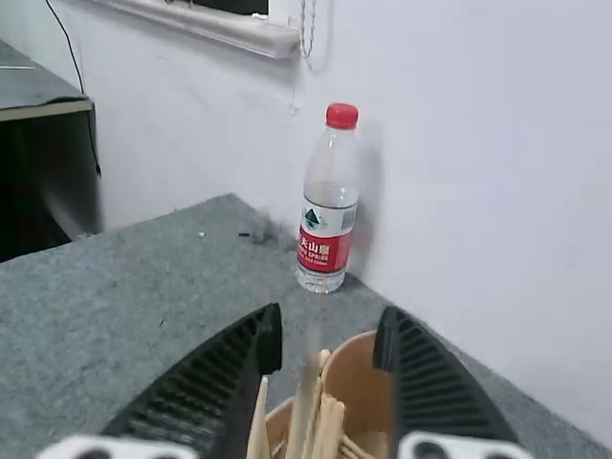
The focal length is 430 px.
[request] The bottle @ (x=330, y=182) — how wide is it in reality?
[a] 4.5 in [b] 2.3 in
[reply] b
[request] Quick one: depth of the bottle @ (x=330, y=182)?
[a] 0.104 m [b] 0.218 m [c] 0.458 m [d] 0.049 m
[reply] c
